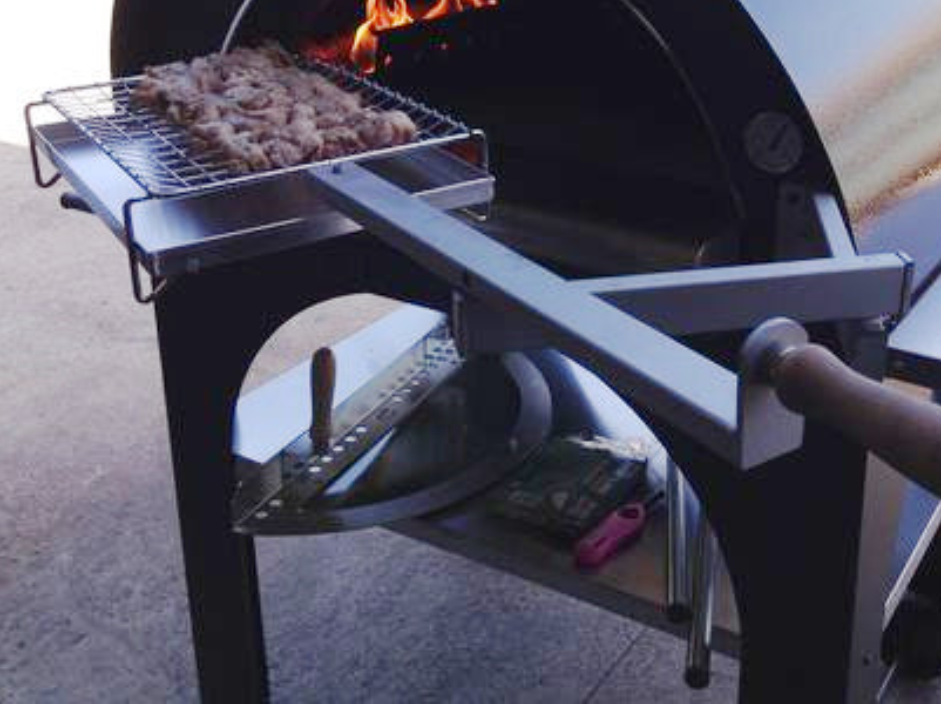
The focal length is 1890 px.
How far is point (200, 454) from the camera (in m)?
2.35
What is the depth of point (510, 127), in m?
2.29
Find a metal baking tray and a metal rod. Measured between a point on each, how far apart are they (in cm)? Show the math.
Metal baking tray: pixel (221, 198), depth ≈ 196.4 cm
Metal rod: pixel (677, 545), depth ≈ 221.7 cm
Offset across the image ≈ 63.3 cm
Depth offset = 221.7 - 196.4 = 25.3 cm
Total distance = √(offset across the image² + depth offset²) = √(63.3² + 25.3²) = 68.2 cm
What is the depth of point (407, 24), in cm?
234.2
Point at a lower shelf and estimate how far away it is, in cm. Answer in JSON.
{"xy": [519, 543], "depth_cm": 222.7}
